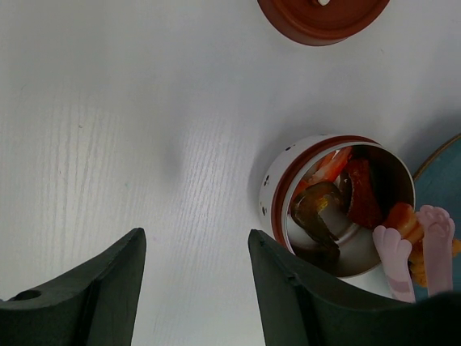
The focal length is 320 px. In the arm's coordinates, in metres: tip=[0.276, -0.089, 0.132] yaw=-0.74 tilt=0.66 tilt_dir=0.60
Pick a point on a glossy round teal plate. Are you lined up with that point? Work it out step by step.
Glossy round teal plate: pixel (438, 177)
Spot straight below the gripper: (175, 186)
Error right in the picture ≈ 0.245 m
Error up in the picture ≈ 0.007 m
Picture right, in the arm's axes = (cos(yaw), sin(yaw)) = (cos(-0.74), sin(-0.74)) = (0.738, -0.674)
Picture up, in the arm's axes = (-sin(yaw), cos(yaw)) = (0.674, 0.738)
Move = error right * picture right + error up * picture up = 0.245 * (0.738, -0.674) + 0.007 * (0.674, 0.738) = (0.186, -0.160) m
New position = tip + move = (0.276, -0.089) + (0.186, -0.160) = (0.462, -0.249) m
Length of the move = sqrt(0.186^2 + (-0.160)^2) = 0.245 m
Lined up (within 0.02 m)? 0.245 >= 0.02, so no
